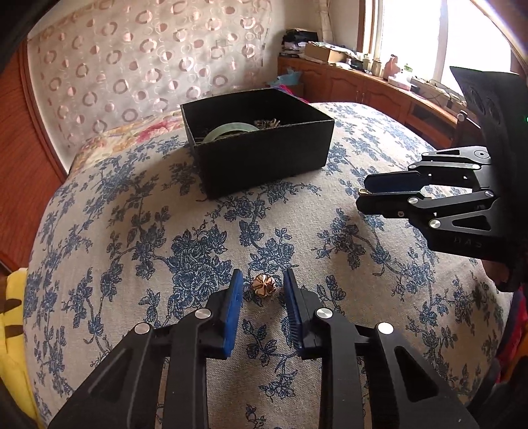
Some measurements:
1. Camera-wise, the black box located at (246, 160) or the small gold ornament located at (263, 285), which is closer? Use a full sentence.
Looking at the black box located at (246, 160) and the small gold ornament located at (263, 285), the camera sits closer to the small gold ornament.
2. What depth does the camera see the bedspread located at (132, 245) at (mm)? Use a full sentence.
The camera sees the bedspread located at (132, 245) at a depth of 148 millimetres.
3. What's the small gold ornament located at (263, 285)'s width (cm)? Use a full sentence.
A grasp on the small gold ornament located at (263, 285) requires a jaw opening of about 1.5 centimetres.
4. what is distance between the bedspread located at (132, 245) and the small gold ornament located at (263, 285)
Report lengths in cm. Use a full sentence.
The bedspread located at (132, 245) and the small gold ornament located at (263, 285) sit about 11.6 centimetres from each other.
